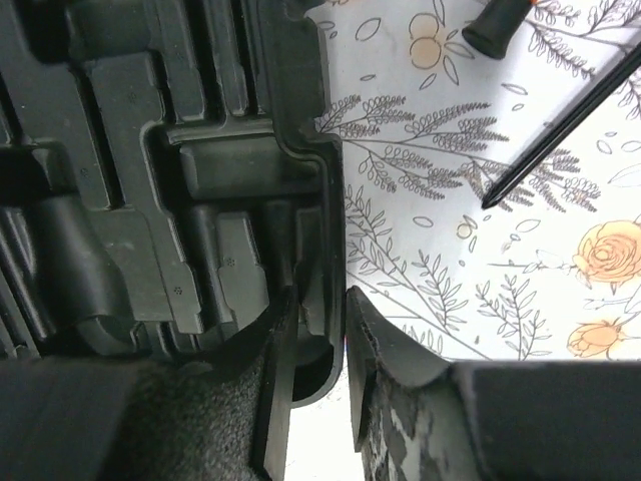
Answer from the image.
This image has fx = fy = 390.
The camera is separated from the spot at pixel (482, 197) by 14.9 cm.
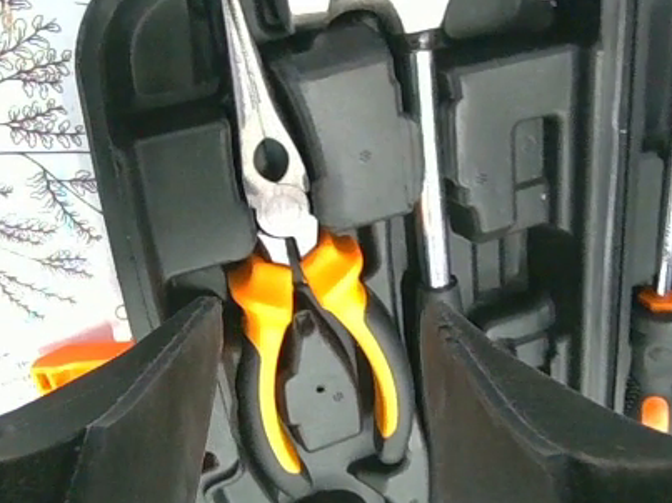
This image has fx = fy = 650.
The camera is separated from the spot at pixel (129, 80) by 14.7 cm.
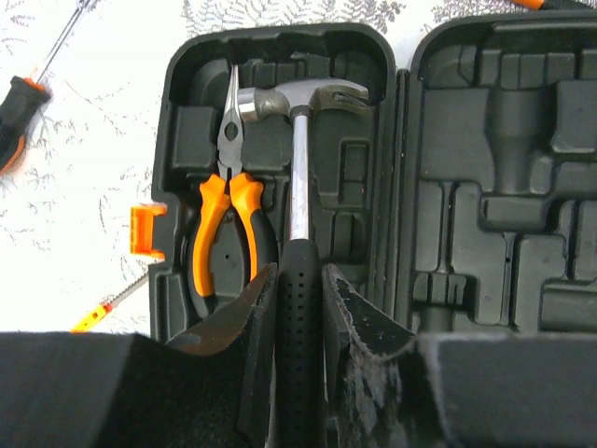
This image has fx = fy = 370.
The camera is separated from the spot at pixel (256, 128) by 22.5 cm.
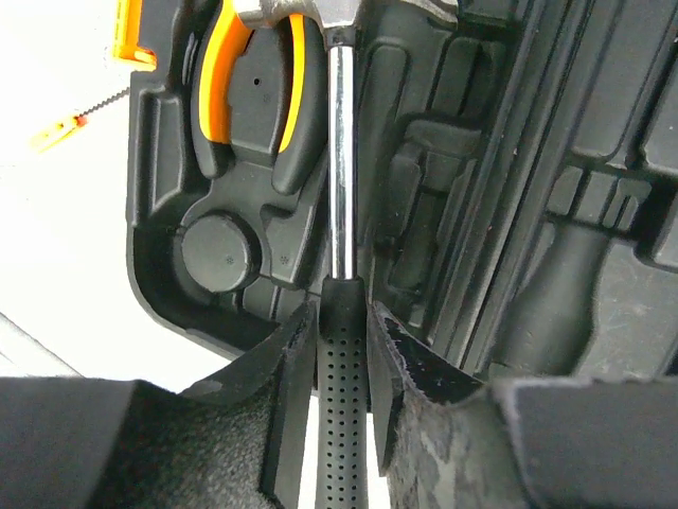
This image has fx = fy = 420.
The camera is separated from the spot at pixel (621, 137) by 12.8 cm.
